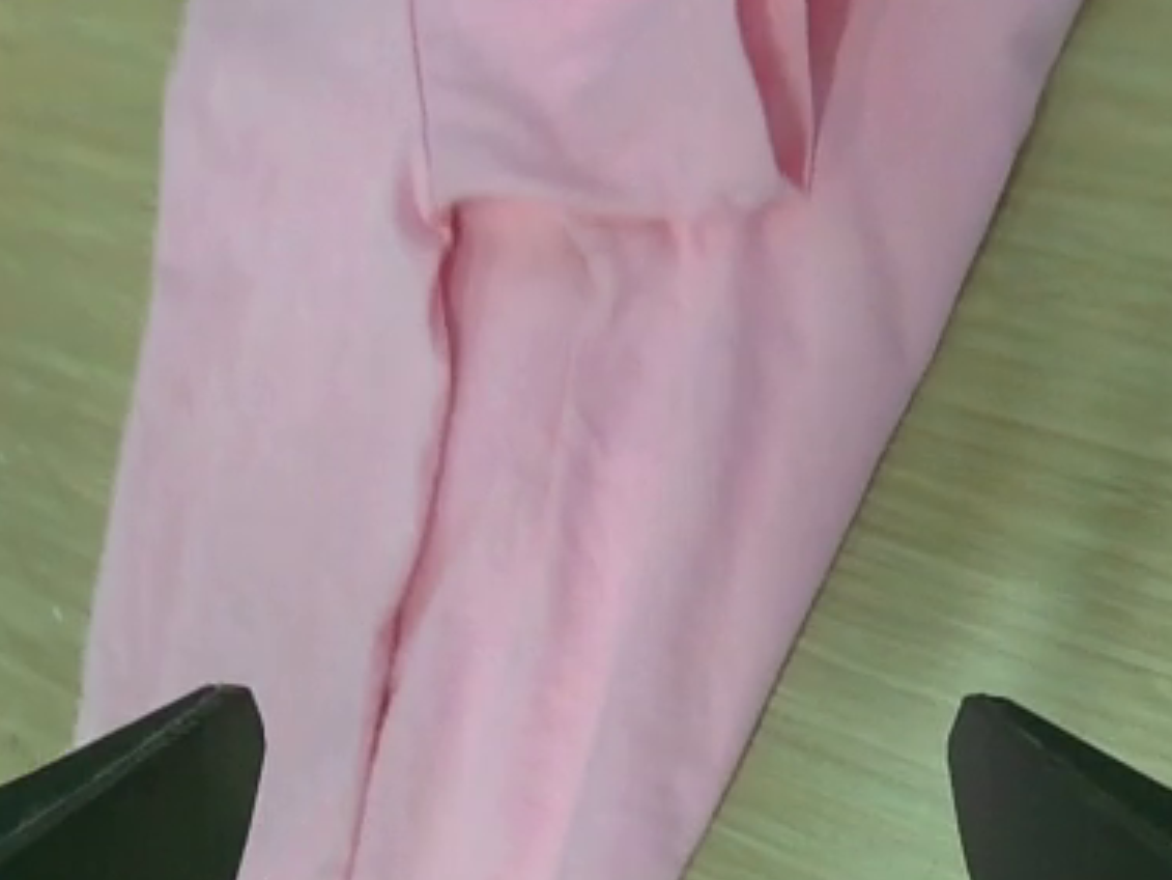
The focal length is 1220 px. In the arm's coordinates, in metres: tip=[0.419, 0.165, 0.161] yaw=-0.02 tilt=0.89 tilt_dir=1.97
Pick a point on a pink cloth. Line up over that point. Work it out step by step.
Pink cloth: at (589, 147)
Spot straight below the gripper: (905, 603)
Gap right in the picture ≈ -0.082 m
Gap up in the picture ≈ 0.114 m
Picture right, in the arm's axes = (cos(yaw), sin(yaw)) = (cos(-0.02), sin(-0.02)) = (1.000, -0.020)
Picture up, in the arm's axes = (-sin(yaw), cos(yaw)) = (0.020, 1.000)
Move = gap right × picture right + gap up × picture up = -0.082 × (1.000, -0.020) + 0.114 × (0.020, 1.000) = (-0.080, 0.116) m
Goal = tip + move = (0.419, 0.165) + (-0.080, 0.116) = (0.339, 0.281) m
Length of the move = √((-0.080)² + 0.116²) = 0.141 m
Lined up to begin with (within 0.02 m)? 0.141 ≥ 0.02, so no
